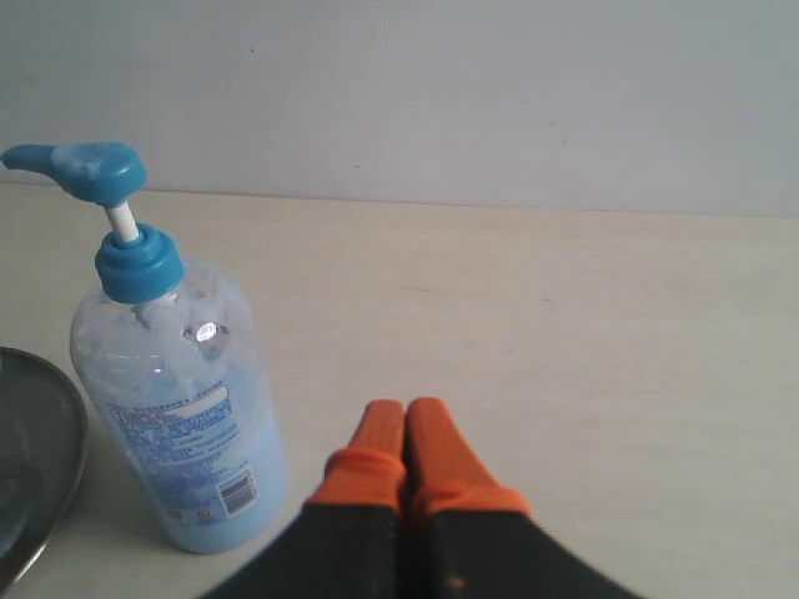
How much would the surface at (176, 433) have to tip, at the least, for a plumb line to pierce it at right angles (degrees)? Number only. 90
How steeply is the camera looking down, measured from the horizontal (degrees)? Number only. 44
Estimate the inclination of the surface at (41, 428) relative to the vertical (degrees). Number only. 83
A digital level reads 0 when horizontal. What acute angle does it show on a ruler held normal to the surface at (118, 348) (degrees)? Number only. 39
